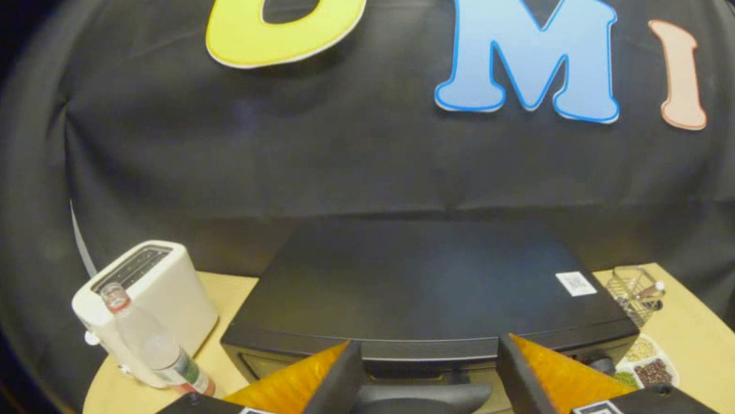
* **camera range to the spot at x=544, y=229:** 12 in
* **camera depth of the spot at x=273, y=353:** 7 in
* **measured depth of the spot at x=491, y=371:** 6 in
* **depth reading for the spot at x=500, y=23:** 14 in
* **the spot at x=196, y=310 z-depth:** 15 in
